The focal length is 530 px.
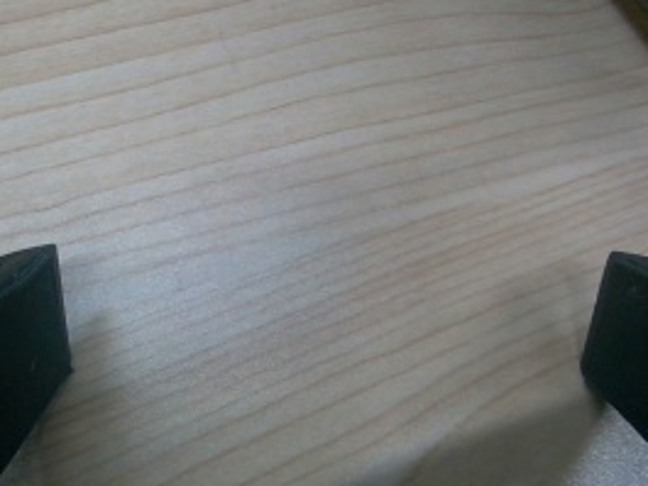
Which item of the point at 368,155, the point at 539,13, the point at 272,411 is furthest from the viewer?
the point at 539,13

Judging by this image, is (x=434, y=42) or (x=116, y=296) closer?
(x=116, y=296)

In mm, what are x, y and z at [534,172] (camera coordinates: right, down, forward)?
(47, -16, 124)

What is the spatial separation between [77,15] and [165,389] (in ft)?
0.327

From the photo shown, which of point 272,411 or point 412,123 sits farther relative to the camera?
point 412,123

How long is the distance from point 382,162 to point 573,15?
70mm

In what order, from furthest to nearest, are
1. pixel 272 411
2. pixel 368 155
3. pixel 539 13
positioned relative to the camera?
pixel 539 13
pixel 368 155
pixel 272 411

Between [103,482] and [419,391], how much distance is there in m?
0.059

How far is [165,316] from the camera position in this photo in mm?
102

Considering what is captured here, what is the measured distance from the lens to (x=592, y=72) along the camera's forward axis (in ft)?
0.452

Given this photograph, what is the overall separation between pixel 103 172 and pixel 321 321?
0.191 feet

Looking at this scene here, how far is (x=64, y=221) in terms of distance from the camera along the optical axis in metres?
0.108

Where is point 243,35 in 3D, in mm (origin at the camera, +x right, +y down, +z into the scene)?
(-21, -53, 134)

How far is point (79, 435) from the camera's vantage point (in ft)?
0.300

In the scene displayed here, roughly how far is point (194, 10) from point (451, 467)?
12.2cm

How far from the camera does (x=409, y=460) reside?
0.095 meters

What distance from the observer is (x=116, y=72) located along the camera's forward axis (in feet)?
0.413

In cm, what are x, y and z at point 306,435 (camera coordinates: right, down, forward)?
(-0.3, 3.5, 9.5)

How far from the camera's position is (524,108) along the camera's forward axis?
0.132 metres

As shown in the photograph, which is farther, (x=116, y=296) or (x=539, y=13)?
(x=539, y=13)

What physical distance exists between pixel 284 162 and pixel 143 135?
33 mm

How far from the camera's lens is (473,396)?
0.331ft

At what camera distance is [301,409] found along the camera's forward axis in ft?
0.319
